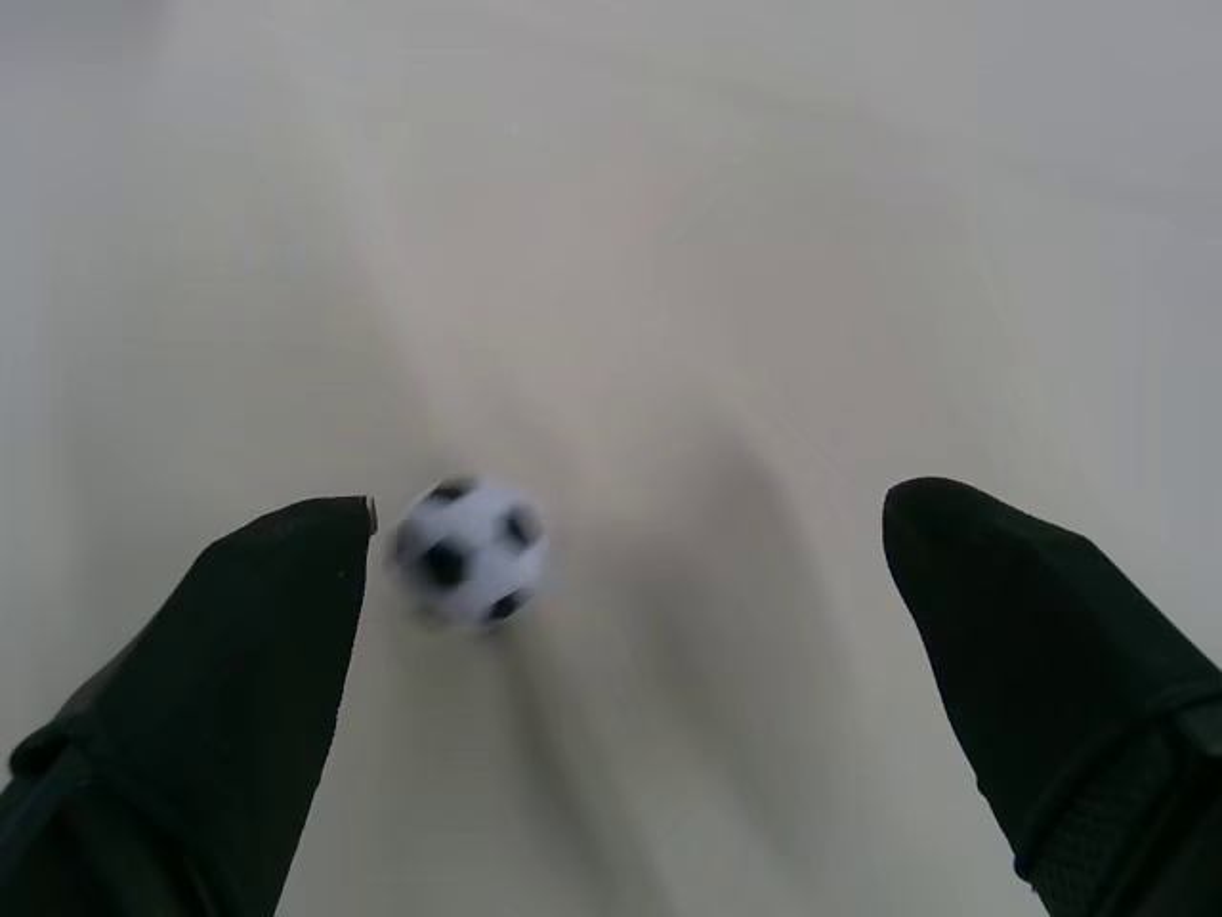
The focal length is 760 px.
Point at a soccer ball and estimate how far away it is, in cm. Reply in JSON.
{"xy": [472, 551], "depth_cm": 10.7}
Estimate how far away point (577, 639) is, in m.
0.114
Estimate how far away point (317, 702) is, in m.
0.081
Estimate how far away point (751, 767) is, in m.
0.107
